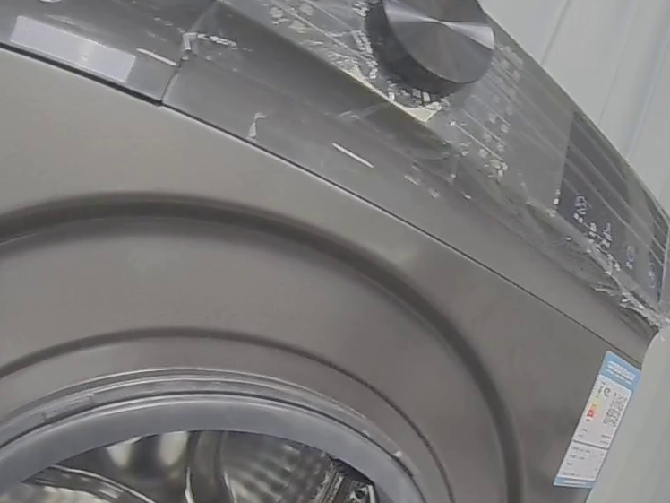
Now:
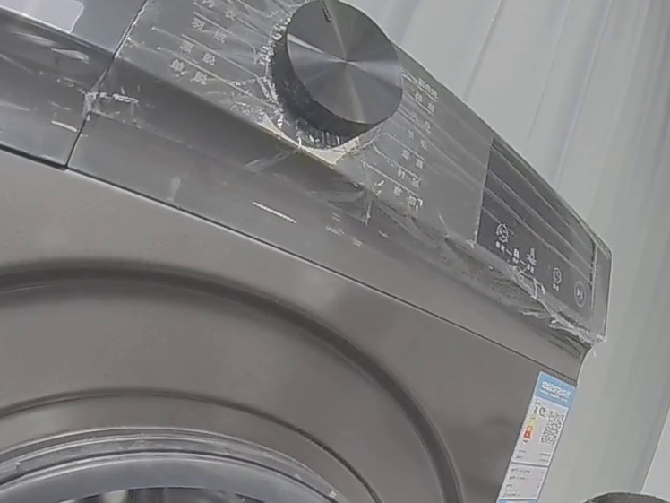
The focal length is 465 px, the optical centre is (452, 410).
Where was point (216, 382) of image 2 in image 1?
[293, 330]
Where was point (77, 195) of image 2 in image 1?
[169, 132]
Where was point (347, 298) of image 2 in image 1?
[427, 255]
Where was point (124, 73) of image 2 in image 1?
[224, 16]
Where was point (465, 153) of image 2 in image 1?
[548, 123]
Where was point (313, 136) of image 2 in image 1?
[405, 91]
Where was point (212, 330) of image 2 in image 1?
[293, 277]
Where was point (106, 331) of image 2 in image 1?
[188, 270]
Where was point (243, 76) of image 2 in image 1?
[338, 28]
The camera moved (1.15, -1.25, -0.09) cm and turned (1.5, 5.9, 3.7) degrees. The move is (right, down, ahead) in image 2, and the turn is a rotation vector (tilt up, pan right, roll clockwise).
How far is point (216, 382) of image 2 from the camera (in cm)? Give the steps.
Same point in image 1: (293, 330)
Lens distortion: too large to triangulate
Depth: about 19.3 cm
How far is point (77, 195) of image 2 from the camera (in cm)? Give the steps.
Same point in image 1: (169, 132)
Lens distortion: too large to triangulate
Depth: about 12.4 cm
